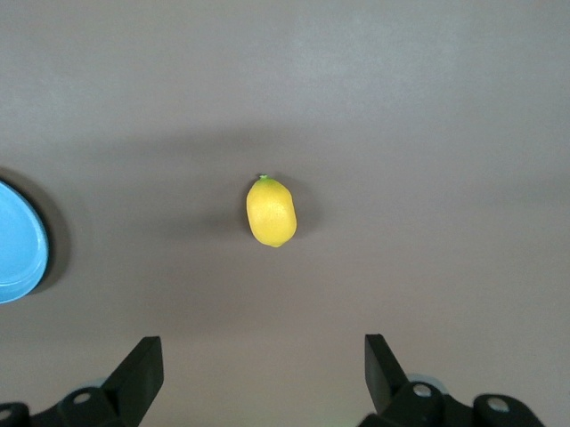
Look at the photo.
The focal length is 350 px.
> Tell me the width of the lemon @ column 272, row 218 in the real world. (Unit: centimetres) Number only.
5.7
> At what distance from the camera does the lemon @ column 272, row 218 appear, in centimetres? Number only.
41.5
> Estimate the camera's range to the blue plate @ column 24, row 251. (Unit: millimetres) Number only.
480
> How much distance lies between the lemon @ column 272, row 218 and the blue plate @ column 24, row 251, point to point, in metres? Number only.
0.361
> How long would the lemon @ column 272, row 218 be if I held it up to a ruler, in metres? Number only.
0.094
